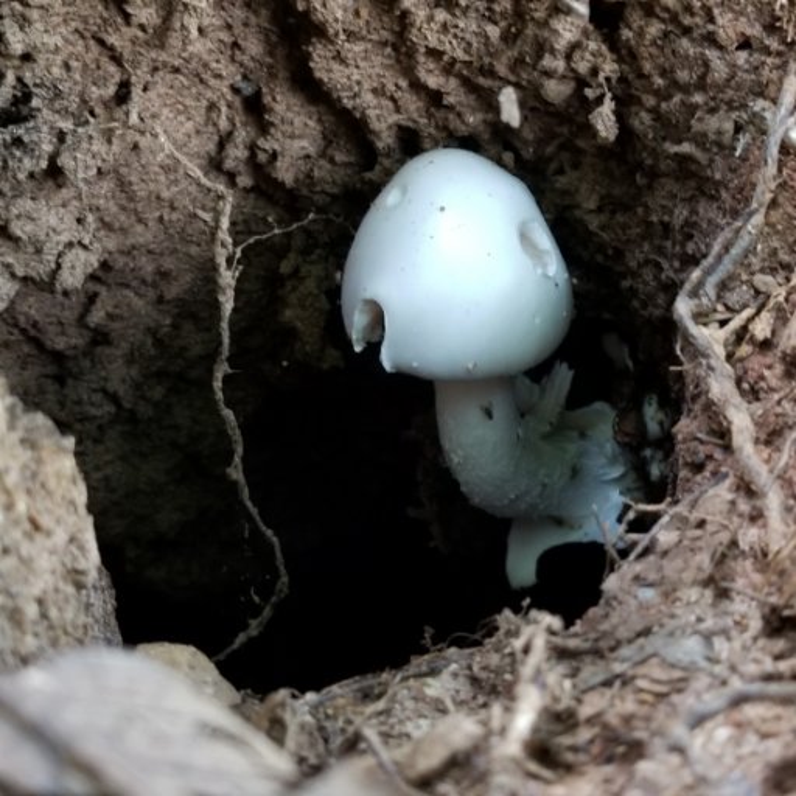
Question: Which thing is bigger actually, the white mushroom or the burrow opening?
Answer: the burrow opening

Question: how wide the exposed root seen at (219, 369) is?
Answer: about 0.3 cm

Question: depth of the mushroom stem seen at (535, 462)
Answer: about 35.2 cm

